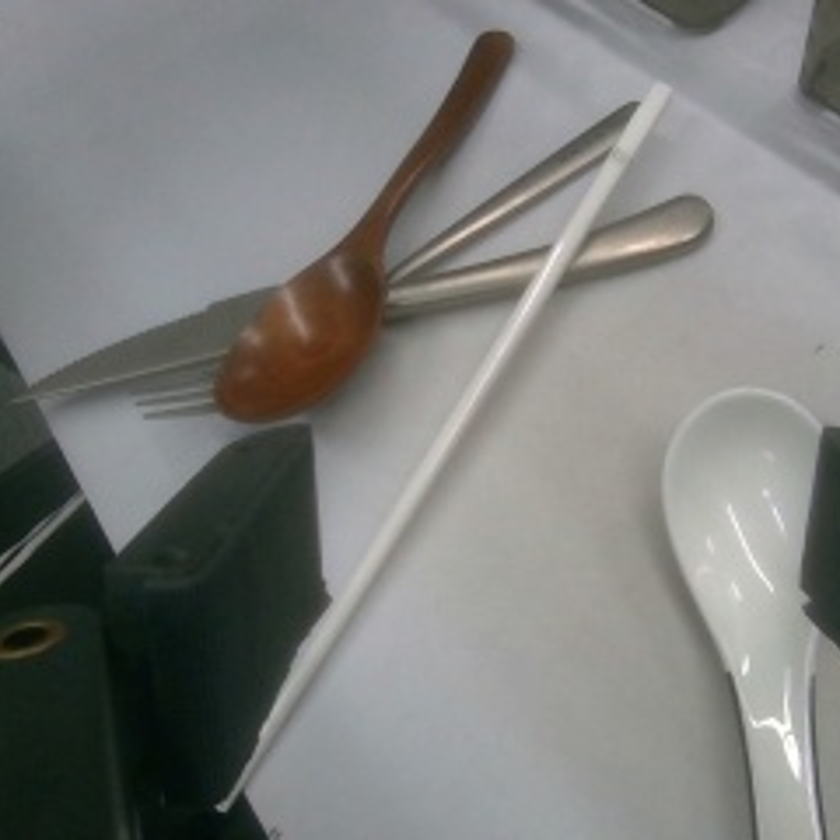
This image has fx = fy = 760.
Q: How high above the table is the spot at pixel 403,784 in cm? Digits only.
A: 0.0
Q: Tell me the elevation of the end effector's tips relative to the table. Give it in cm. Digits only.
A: 9.5
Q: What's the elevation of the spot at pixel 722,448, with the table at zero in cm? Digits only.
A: 1.6
